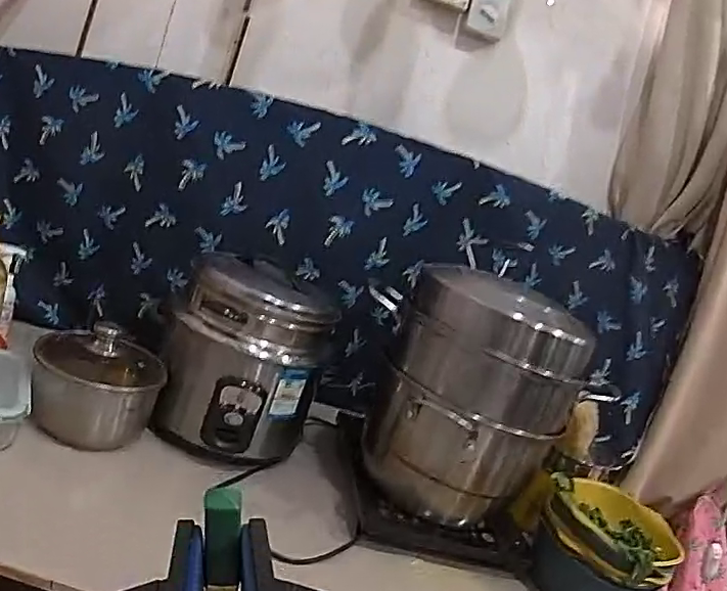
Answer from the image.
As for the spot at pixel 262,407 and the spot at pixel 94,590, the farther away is the spot at pixel 262,407.
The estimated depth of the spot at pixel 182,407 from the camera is 83.5 cm.
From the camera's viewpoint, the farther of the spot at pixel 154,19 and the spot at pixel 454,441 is the spot at pixel 154,19.
